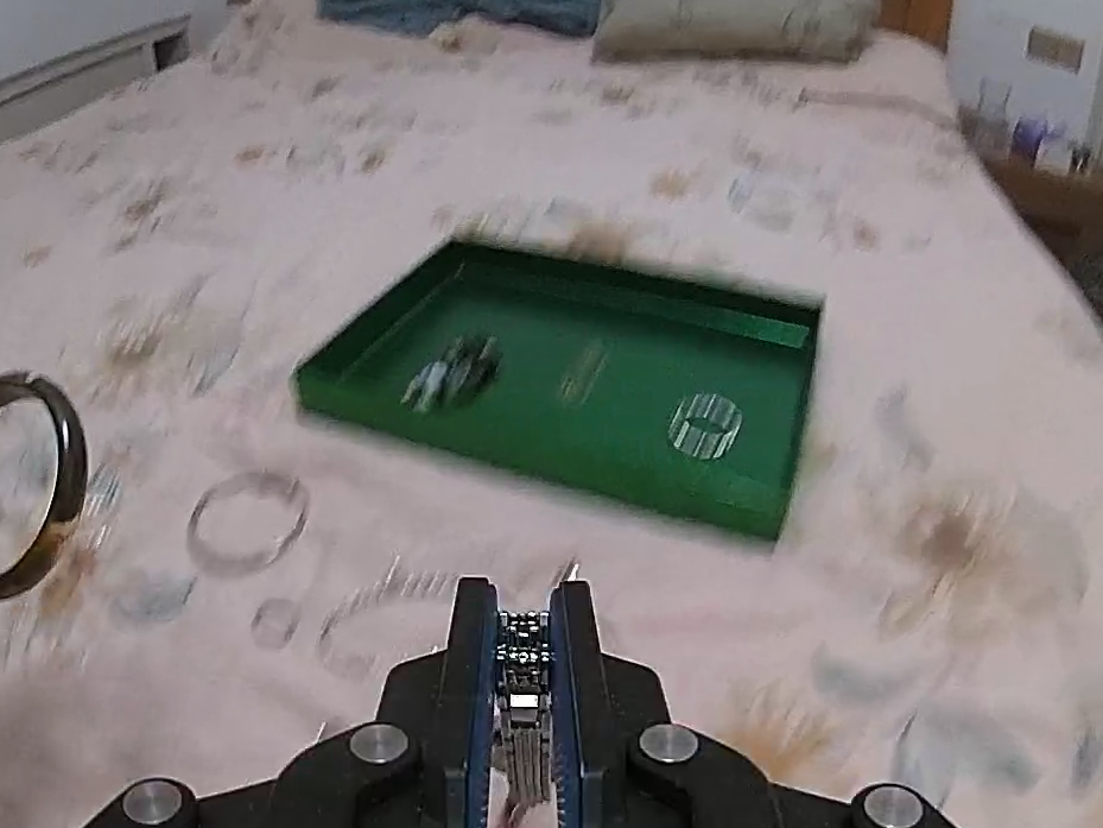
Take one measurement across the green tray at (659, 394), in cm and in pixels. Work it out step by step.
Physical span ≈ 31.2 cm
Opposite edges: (331, 338), (803, 421)
Span in the image = √((803 - 331)² + (421 - 338)²) = 479 px
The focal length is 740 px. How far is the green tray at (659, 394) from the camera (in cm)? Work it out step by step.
Distance from the camera = focal length × physical span / span in the image = 740 × 31.2 / 479 = 48.2 cm
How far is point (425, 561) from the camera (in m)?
0.36
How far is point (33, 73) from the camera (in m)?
1.57
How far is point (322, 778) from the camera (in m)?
0.07
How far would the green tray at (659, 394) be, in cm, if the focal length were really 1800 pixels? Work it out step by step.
Distance from the camera = focal length × physical span / span in the image = 1800 × 31.2 / 479 = 117.2 cm
